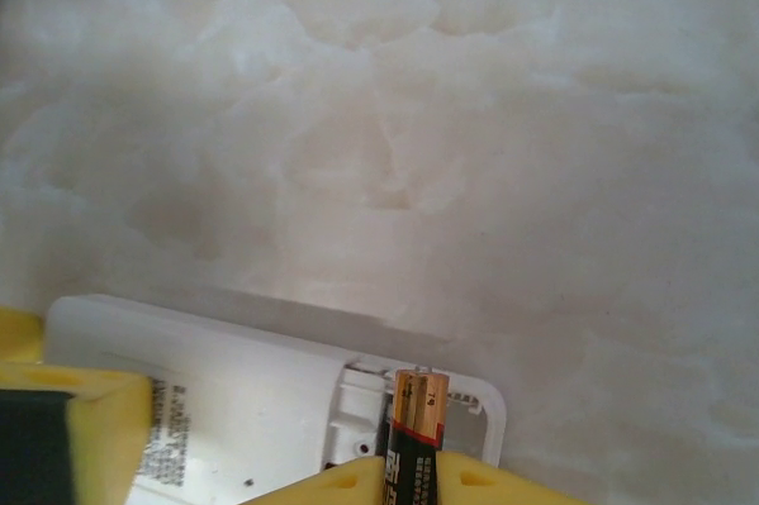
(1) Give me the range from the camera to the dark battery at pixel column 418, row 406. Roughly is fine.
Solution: 9 cm
